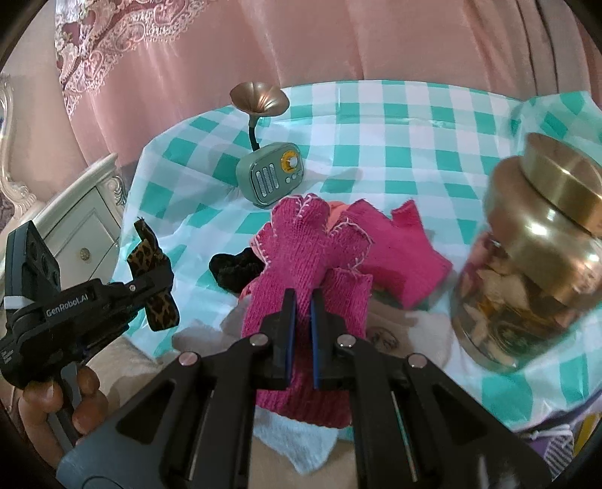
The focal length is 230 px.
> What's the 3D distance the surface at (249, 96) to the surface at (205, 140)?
About 6.4 inches, straight-line.
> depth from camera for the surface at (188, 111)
It's roughly 21.2 inches from the lens.
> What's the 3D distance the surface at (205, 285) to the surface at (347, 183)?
Around 11.5 inches, point to point.
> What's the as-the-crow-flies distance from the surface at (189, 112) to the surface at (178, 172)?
About 11.9 inches.
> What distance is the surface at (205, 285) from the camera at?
It's about 10.8 inches away.
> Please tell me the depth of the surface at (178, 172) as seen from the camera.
Estimated at 14.9 inches.
